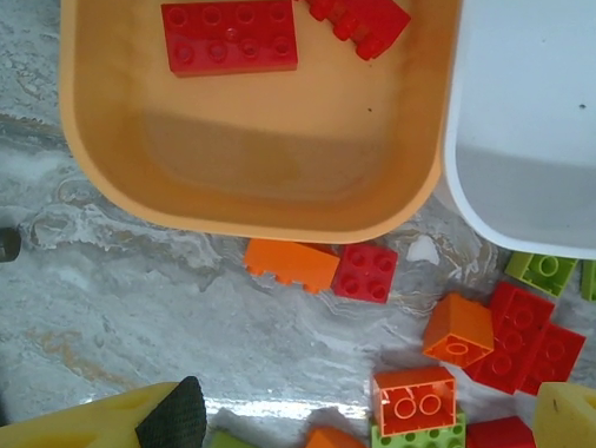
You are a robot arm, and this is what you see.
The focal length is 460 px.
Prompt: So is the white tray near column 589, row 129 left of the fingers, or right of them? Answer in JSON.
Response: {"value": "right"}

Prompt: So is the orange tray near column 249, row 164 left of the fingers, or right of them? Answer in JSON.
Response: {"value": "left"}

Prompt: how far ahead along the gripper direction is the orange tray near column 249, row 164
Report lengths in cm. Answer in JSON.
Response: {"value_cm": 18.0}

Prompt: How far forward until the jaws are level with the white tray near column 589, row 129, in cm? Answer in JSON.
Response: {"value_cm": 23.0}

